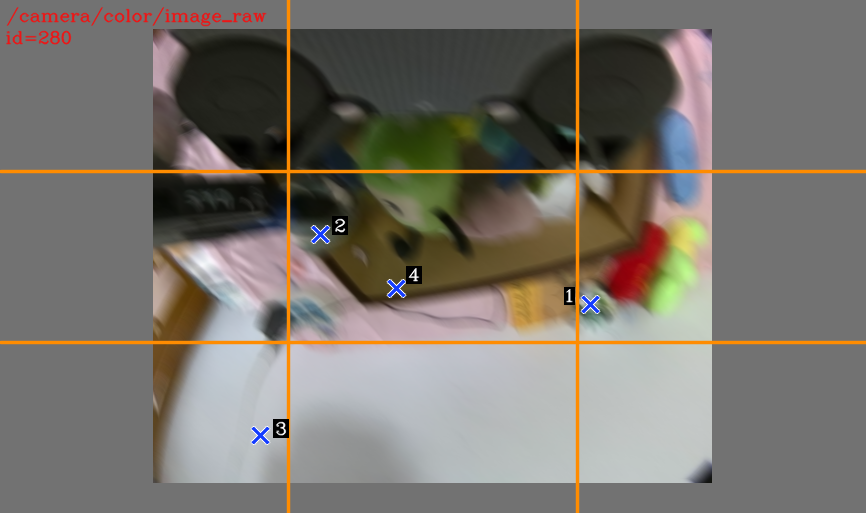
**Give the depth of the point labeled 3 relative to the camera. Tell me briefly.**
The depth is 18.5 inches.

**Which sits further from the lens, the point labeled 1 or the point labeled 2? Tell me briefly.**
Looks like the point labeled 1.

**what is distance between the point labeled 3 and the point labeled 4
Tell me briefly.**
They're about 25.4 inches apart.

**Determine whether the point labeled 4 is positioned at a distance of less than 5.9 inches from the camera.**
no

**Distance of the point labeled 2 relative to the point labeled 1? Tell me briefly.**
About 16.5 inches.

